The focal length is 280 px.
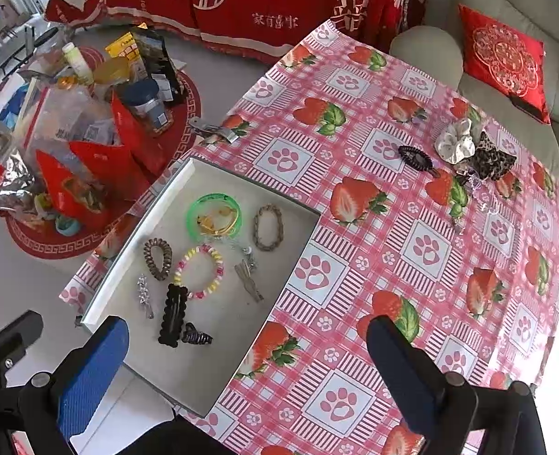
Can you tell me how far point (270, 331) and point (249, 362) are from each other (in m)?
0.047

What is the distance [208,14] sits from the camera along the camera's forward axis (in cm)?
108.5

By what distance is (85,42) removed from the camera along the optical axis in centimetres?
152.9

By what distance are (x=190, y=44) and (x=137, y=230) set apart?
4.956ft

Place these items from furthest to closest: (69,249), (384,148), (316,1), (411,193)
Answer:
(316,1) > (69,249) > (384,148) > (411,193)

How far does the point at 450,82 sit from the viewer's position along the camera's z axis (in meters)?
0.669

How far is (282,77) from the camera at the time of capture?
0.510 meters

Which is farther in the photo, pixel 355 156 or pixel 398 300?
pixel 355 156

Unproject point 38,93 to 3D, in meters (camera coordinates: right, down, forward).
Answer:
(-0.712, -0.425, 0.552)

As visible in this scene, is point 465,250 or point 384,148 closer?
point 465,250

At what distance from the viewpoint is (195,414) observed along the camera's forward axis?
0.860 feet

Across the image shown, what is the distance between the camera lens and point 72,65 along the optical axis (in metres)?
0.606

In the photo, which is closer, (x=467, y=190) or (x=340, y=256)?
(x=340, y=256)

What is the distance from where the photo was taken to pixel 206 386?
30.0 centimetres

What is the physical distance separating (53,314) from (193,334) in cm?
94.9

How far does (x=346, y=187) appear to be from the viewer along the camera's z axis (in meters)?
0.412

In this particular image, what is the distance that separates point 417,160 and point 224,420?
478mm

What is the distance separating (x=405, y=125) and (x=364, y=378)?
16.71 inches

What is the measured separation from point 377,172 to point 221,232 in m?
0.257

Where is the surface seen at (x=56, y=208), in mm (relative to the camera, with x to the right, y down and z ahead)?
(-428, -41, 421)

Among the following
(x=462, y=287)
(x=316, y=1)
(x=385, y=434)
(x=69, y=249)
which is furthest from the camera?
(x=316, y=1)

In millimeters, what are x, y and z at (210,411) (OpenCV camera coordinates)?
(-80, 230, 293)

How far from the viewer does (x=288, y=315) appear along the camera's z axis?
1.124 ft
